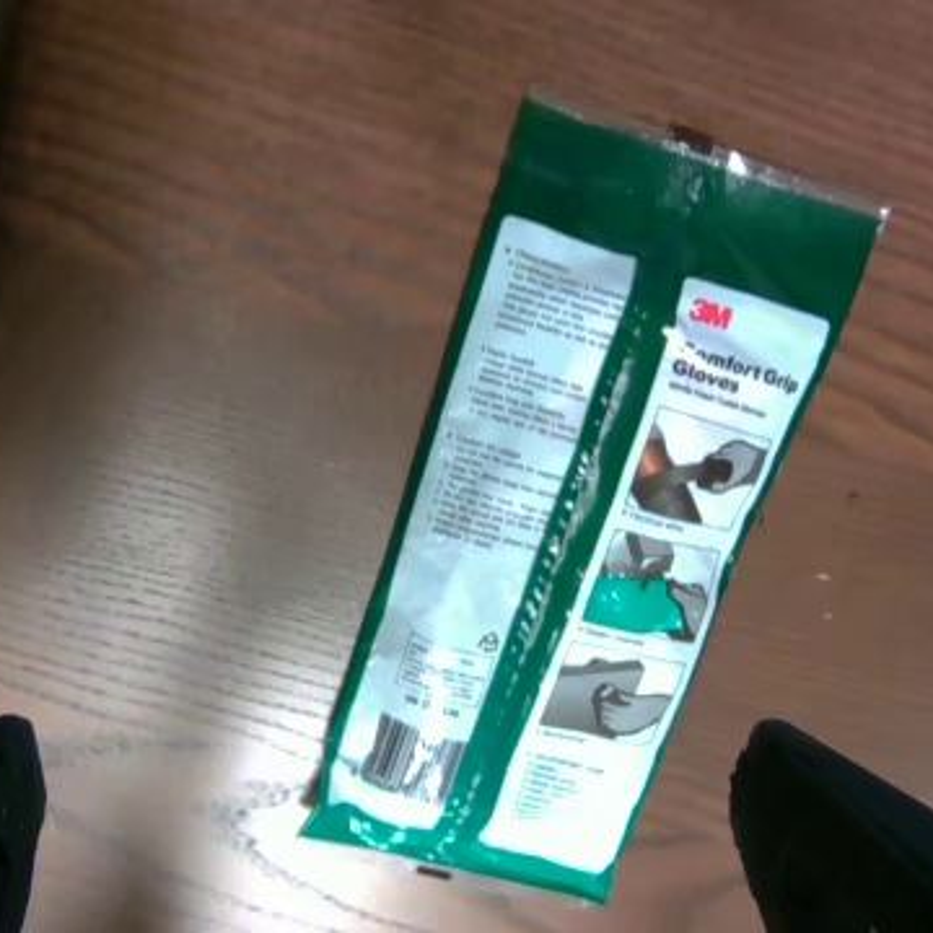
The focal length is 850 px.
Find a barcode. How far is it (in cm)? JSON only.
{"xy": [408, 765], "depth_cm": 34.1}
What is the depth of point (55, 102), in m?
0.29
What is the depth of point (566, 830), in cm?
35.3
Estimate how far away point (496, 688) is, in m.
0.33
